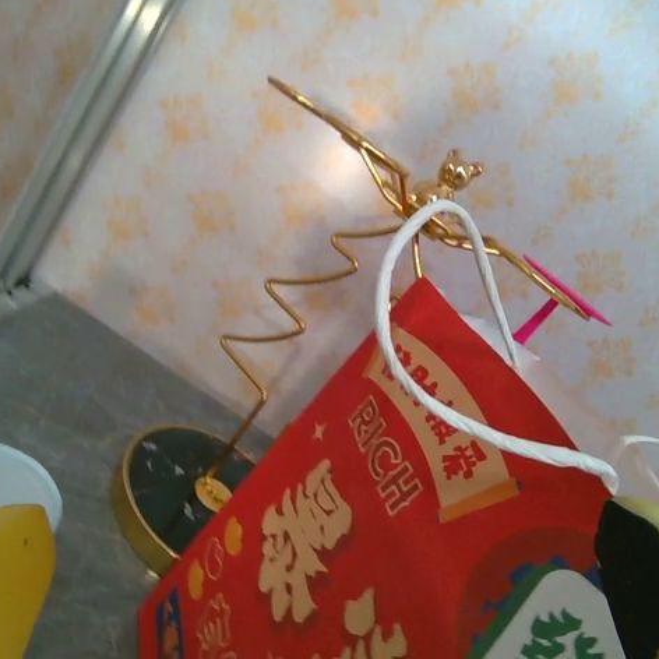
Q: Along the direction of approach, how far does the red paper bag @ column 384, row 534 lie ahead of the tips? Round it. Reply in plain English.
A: Ignoring sideways offset, the red paper bag @ column 384, row 534 is ahead of the fingertips along the approach axis by 0.08 m.
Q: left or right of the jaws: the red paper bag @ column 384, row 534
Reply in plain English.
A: To line up with the red paper bag @ column 384, row 534, the gripper must shift right.
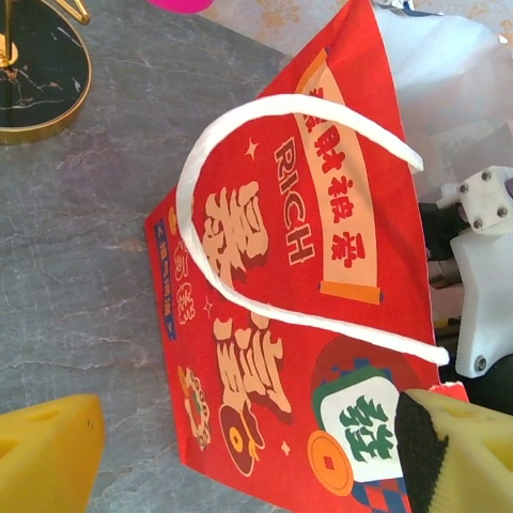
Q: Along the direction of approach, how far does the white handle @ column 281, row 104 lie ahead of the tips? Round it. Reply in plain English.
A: Ignoring sideways offset, the white handle @ column 281, row 104 is ahead of the fingertips along the approach axis by 0.10 m.
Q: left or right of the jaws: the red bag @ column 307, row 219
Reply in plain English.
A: To line up with the red bag @ column 307, row 219, the gripper must shift right.
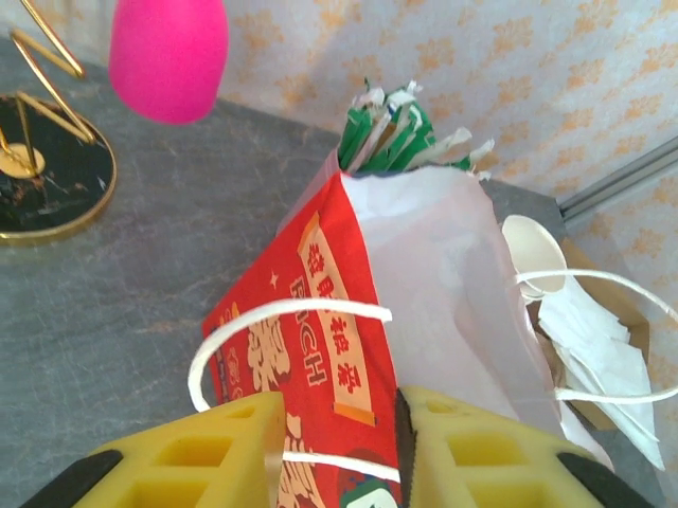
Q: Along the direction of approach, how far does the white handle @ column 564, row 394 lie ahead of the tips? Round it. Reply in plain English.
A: Ignoring sideways offset, the white handle @ column 564, row 394 is ahead of the fingertips along the approach axis by 0.10 m.
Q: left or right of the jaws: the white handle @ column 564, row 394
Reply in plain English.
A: To line up with the white handle @ column 564, row 394, the gripper must shift right.
